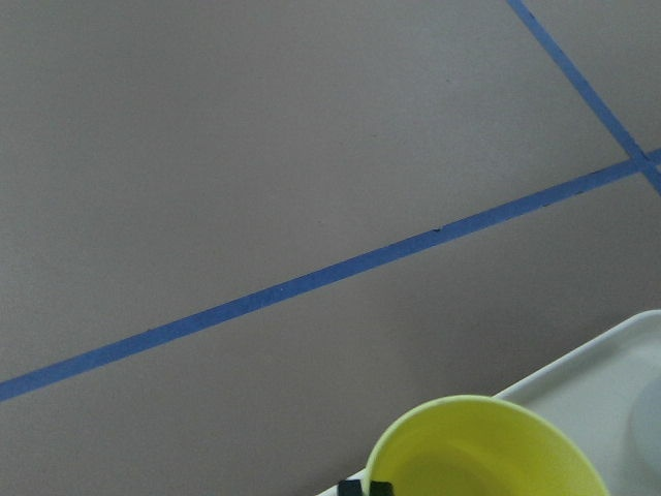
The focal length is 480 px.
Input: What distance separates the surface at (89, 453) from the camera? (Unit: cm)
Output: 23.2 centimeters
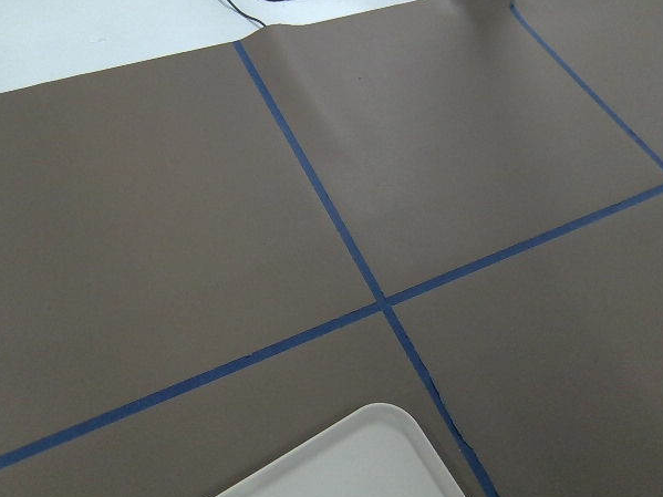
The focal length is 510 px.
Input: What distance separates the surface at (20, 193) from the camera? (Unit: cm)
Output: 51.1 centimeters
